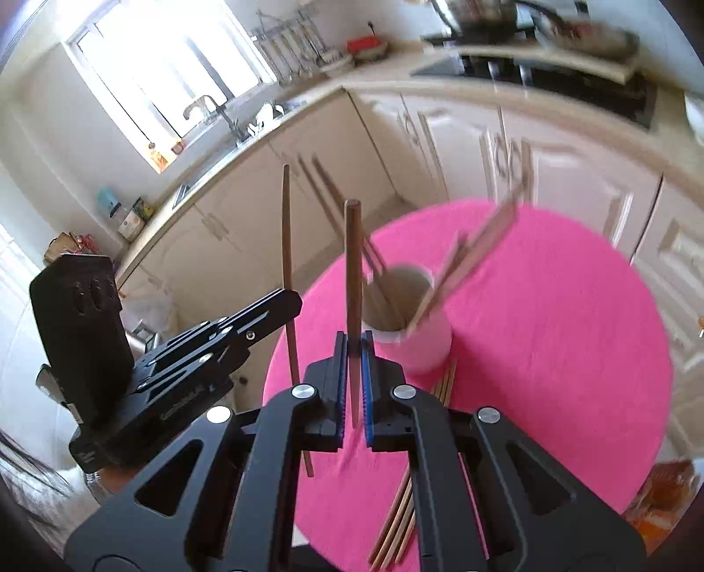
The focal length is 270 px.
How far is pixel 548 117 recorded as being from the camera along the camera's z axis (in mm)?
373

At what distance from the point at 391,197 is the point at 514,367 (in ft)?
4.54

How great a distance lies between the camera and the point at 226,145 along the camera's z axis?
54.37 inches

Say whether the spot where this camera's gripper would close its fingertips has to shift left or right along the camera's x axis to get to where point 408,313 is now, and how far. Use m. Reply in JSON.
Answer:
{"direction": "right", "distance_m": 0.053}

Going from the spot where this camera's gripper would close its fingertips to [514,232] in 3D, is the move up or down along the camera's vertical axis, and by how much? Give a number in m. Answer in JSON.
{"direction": "up", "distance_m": 0.093}

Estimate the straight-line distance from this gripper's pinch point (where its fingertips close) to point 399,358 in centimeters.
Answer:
14.8

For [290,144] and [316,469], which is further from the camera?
[290,144]

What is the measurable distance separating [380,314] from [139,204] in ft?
5.60

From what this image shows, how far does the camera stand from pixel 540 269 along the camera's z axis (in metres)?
0.29

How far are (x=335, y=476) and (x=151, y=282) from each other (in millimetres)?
1305

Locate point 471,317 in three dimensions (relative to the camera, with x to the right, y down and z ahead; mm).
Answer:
(143, 56, 307)

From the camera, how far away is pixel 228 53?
1.14 m

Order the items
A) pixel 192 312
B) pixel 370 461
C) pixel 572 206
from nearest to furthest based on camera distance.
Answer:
pixel 370 461, pixel 572 206, pixel 192 312

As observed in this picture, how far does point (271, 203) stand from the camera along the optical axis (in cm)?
119.7

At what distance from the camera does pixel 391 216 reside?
60.35 inches

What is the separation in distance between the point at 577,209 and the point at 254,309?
677mm

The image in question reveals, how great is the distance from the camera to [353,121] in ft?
3.76

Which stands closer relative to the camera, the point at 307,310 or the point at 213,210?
the point at 307,310

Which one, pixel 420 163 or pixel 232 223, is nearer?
pixel 420 163

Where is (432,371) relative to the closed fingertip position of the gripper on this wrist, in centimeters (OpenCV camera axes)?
(8.9, 7.9, 16.1)

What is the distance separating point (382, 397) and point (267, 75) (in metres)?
1.85

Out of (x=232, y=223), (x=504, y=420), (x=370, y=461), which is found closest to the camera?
(x=504, y=420)

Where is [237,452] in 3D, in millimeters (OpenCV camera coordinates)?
(-34, 53, 61)

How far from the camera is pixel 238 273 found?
1.32 m

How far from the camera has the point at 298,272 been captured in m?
1.50

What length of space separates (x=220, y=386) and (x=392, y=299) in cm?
18.7

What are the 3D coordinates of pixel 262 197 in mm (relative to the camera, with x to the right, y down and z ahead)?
(-421, -337, 1157)
